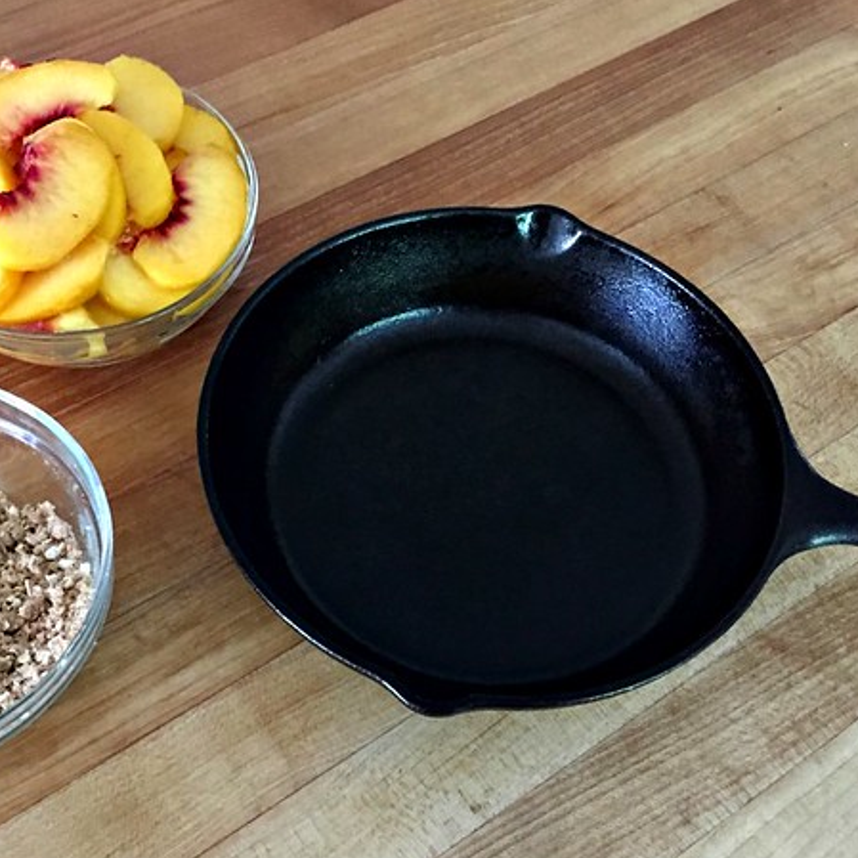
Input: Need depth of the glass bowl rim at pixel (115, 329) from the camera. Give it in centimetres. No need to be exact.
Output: 82 centimetres or so.
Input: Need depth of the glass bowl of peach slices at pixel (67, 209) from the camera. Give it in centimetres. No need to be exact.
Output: 78 centimetres or so.
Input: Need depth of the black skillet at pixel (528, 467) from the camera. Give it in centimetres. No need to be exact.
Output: 83 centimetres or so.
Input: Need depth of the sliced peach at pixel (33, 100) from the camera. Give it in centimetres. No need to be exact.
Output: 81 centimetres or so.
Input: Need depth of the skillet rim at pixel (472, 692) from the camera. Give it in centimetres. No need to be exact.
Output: 76 centimetres or so.
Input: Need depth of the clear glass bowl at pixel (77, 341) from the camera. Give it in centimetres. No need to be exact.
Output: 82 centimetres or so.
